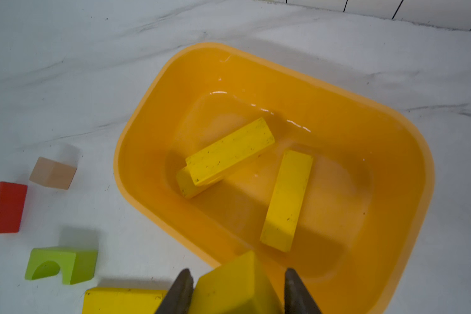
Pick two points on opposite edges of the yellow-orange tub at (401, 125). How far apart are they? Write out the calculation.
True size ≈ 24.7 cm
Edge pixels: (141, 101), (412, 247)
Size in the image = √((412 − 141)² + (247 − 101)²) = 308 px
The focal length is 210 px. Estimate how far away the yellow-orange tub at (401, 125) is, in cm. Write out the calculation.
Distance from the camera = focal length × true size / size in the image = 210 × 24.7 / 308 = 16.8 cm
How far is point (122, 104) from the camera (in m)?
0.30
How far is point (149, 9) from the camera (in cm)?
33.4
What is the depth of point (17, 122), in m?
0.33
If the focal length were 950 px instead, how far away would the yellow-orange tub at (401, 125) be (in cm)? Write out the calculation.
Distance from the camera = focal length × true size / size in the image = 950 × 24.7 / 308 = 76.2 cm
